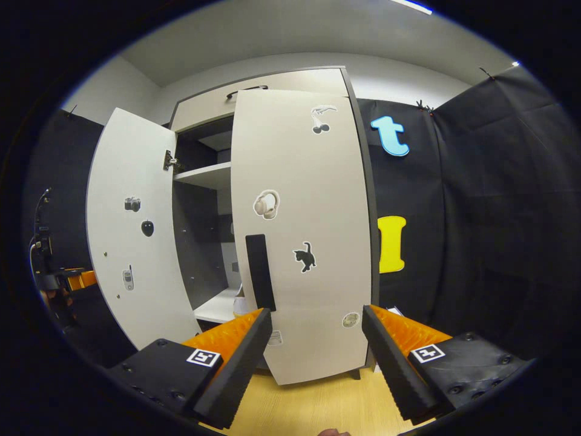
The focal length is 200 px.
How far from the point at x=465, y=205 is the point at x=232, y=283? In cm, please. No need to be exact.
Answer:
118 centimetres
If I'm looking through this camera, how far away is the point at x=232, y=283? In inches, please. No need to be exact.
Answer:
29 inches
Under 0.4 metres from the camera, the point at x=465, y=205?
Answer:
No
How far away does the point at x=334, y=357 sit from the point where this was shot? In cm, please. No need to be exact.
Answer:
36 centimetres
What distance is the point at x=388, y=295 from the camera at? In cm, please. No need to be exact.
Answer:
87 centimetres
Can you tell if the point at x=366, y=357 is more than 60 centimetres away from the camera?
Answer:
No
